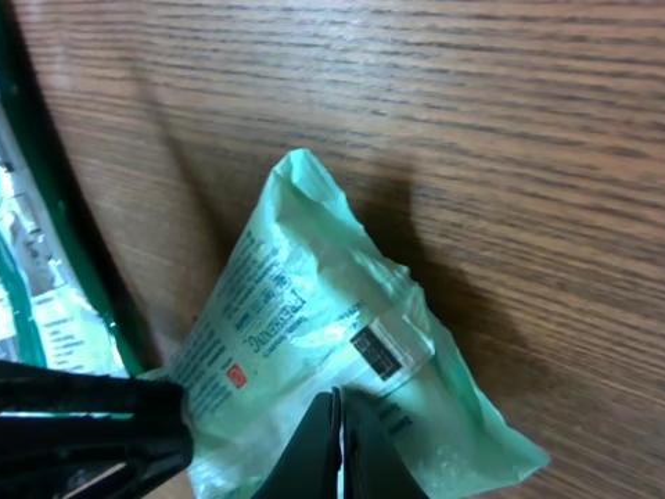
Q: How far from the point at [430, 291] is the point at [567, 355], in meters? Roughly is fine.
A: About 0.03 meters.
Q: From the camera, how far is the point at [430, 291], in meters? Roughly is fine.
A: About 0.11 meters.
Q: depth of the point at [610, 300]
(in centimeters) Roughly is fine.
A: About 9 centimeters.
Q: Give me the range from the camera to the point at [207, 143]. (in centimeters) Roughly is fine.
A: About 14 centimeters.
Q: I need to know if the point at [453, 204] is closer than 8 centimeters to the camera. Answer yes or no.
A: No.
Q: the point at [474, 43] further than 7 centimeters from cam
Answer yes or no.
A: Yes.
